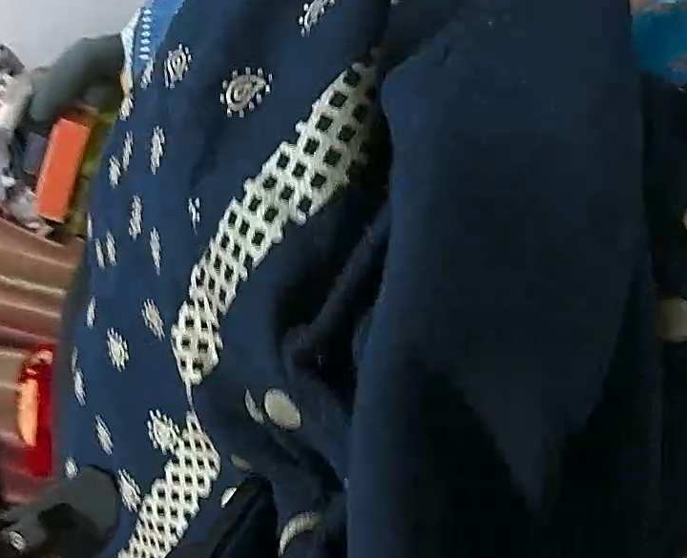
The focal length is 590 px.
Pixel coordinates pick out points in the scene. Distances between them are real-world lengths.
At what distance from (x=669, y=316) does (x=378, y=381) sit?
50 mm

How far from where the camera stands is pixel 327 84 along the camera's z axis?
99 millimetres

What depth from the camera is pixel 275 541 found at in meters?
0.100

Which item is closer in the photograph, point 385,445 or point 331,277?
point 385,445

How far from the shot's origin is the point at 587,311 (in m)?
0.070

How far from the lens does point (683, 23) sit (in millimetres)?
125

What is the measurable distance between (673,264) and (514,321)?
1.48 inches

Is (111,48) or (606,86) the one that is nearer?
(606,86)

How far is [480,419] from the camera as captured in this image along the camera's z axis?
2.65 inches

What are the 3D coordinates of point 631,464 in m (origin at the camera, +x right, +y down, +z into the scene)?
(0.037, 0.024, 0.068)

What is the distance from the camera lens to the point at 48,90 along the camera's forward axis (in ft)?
4.634

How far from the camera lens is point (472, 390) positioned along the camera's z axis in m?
0.068

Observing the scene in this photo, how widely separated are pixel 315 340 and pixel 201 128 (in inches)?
2.14

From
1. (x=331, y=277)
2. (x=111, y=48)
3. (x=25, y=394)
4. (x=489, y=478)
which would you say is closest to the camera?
(x=489, y=478)

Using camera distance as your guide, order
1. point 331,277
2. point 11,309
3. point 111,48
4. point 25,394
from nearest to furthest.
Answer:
1. point 331,277
2. point 25,394
3. point 111,48
4. point 11,309

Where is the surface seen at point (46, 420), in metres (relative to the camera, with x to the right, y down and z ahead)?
(-0.671, 0.281, 1.151)

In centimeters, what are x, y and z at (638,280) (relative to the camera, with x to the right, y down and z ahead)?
(4.0, 0.0, 7.4)

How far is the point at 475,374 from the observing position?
68 mm

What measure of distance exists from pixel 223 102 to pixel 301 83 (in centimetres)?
2.1

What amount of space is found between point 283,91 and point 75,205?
1.634m

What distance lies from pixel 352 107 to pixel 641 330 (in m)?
0.059

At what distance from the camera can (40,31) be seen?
155.1 centimetres

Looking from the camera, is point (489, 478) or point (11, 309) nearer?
point (489, 478)
